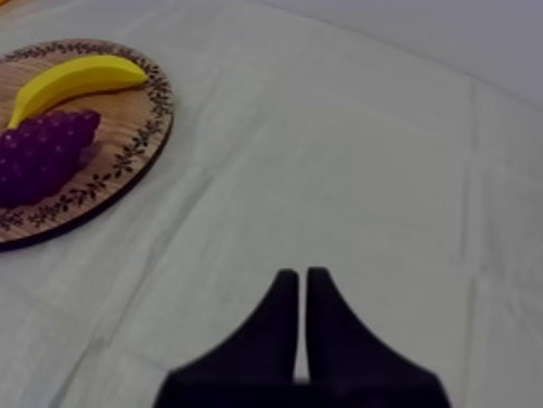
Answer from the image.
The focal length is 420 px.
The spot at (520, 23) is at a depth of 0.488m.
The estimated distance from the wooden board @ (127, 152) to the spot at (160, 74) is 0.127m.
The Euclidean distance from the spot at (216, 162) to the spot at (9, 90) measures 0.281m.
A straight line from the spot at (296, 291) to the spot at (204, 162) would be 0.286m long.
